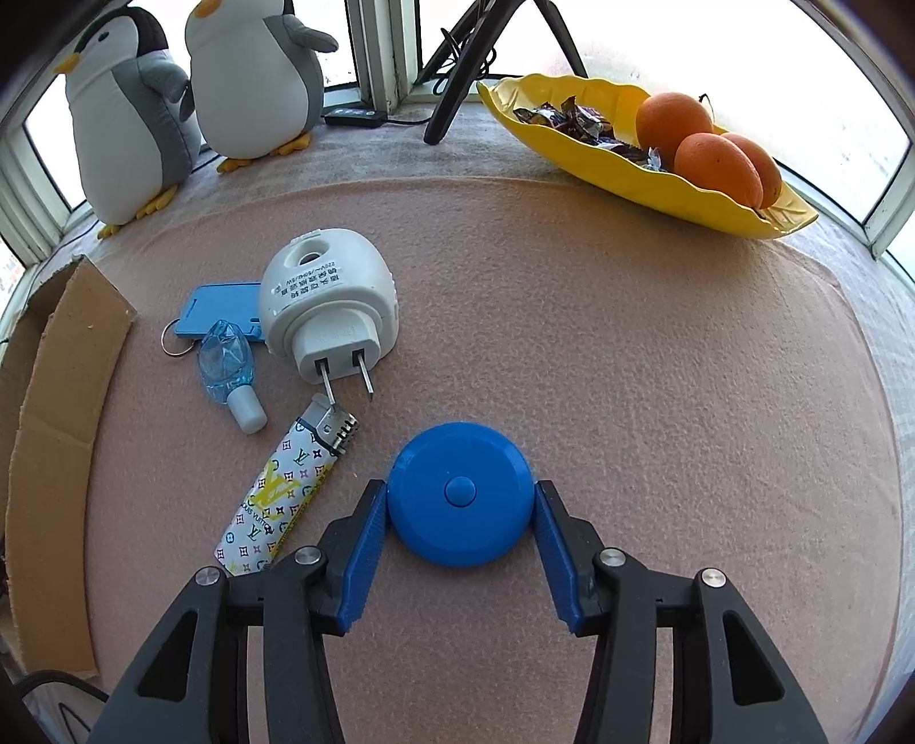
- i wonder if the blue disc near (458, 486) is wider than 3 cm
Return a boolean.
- True
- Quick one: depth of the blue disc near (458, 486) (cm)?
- Close to 11 cm.
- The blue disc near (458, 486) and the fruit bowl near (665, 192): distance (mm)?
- Estimated: 181 mm.
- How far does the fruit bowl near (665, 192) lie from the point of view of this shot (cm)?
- I'd estimate 14 cm.
